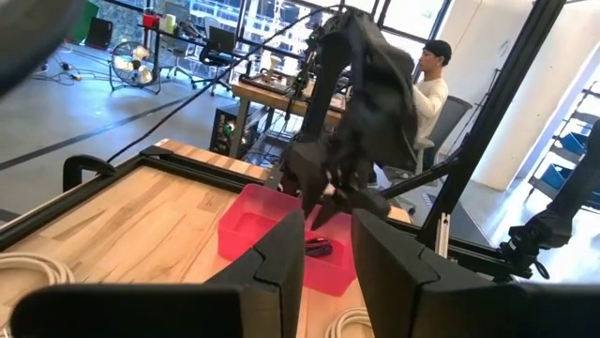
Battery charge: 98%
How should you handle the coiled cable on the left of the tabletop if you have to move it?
Grip several loops of the coil together and lift gently so that it doesn't unravel or snag.

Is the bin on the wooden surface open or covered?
It is open at the top, with no lid on it.

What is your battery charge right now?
My battery charge is 98%.

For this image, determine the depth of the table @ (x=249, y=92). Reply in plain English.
The table @ (x=249, y=92) sits 1.96 metres from the camera.

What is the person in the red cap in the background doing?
The person's headwear is black, not red, and they are sitting in a chair by a workbench.

